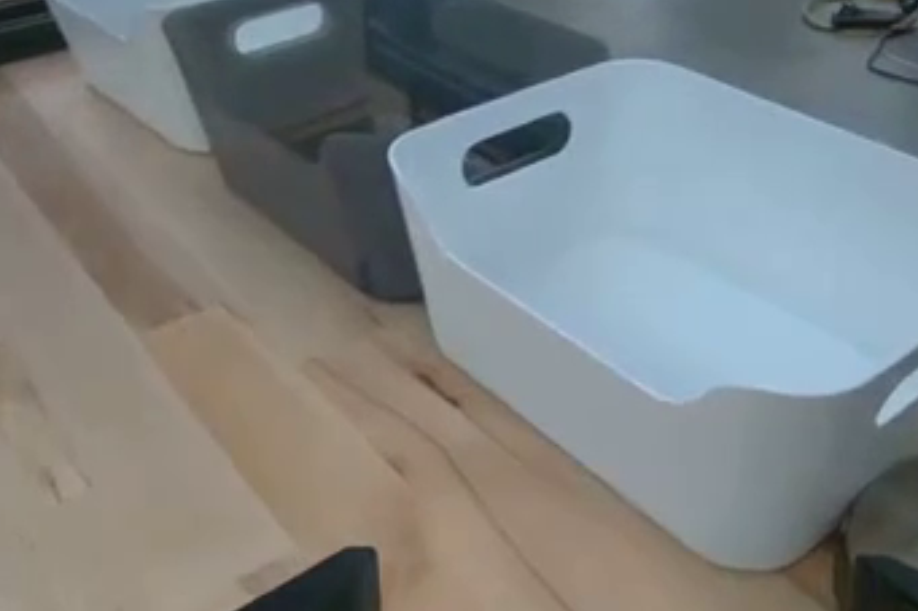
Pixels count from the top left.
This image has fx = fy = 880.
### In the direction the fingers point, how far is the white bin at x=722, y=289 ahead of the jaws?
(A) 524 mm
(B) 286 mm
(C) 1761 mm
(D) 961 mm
B

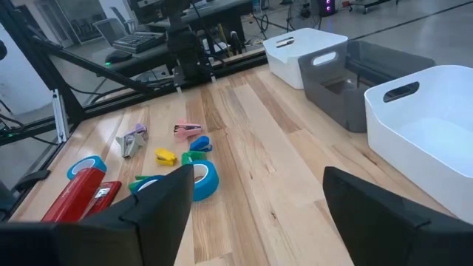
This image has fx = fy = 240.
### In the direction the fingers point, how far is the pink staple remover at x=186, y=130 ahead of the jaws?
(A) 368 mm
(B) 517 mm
A

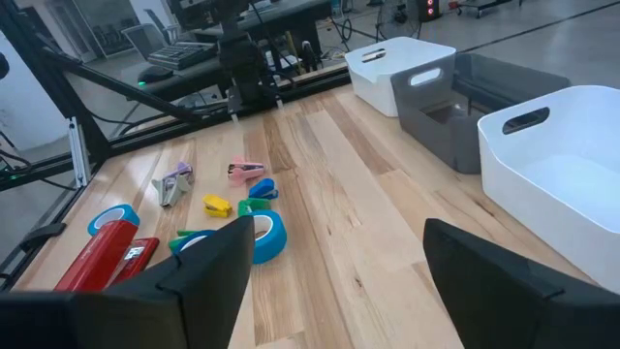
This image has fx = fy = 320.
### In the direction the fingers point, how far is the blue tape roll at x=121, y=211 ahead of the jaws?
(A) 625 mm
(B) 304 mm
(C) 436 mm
B

